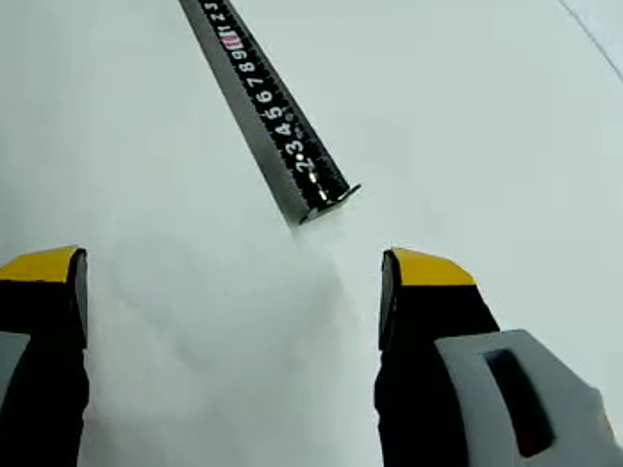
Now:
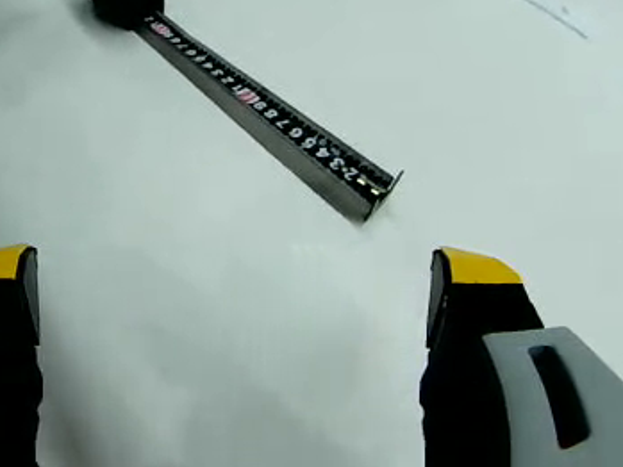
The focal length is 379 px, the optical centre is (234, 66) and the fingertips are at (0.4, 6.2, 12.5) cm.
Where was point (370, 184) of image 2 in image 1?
[320, 185]
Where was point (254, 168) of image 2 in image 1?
[212, 124]
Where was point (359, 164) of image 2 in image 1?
[318, 157]
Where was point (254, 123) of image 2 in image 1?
[226, 73]
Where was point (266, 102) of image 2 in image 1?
[248, 52]
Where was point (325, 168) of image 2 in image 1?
[278, 149]
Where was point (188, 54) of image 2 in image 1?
out of view
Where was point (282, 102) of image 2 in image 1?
[264, 57]
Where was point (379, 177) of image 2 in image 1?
[334, 180]
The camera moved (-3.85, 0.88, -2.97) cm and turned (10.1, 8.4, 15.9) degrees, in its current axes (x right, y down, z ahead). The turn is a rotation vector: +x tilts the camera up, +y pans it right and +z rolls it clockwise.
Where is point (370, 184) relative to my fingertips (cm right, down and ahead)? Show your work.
Match in image 1: (320, 185)
Lens distortion: too large to triangulate
Depth ≈ 18.1 cm
Right of the camera ≈ 7.1 cm
Down from the camera ≈ 6.2 cm
From the fingertips = (right, down, depth) - fingertips = (7.1, 6.2, 18.1) - (0.4, 6.2, 12.5) = (6.7, 0.0, 5.6) cm
Between the fingers? no
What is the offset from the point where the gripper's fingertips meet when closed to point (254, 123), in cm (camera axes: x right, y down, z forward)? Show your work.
Match in image 1: (226, 73)
Lens distortion: small
With the camera's turn undone = (226, 73) rotated by (-10.1, -8.4, -15.9) degrees = (181, 150)
Parallax in x = 181 - 254 = -73 px
Pixels from centre = 181 - 234 = -53 px
Depth = (focal length × move right - pixels from centre × move ahead) / parallax = (379 × (-3.85) - (-53) × (-2.97)) / (-73) = (-1459.15 - 157.41) / (-73) = -1616.56 / (-73) = 22.1 cm
Right of the camera = (x - centre x) × depth / focal length = (254 - 234) × 22.1 / 379 = 1.2 cm
Down from the camera = (y - centre y) × depth / focal length = (123 - 66) × 22.1 / 379 = 3.3 cm
From the fingertips = (right, down, depth) - fingertips = (1.2, 3.3, 22.1) - (0.4, 6.2, 12.5) = (0.8, -2.9, 9.6) cm
Between the fingers? no
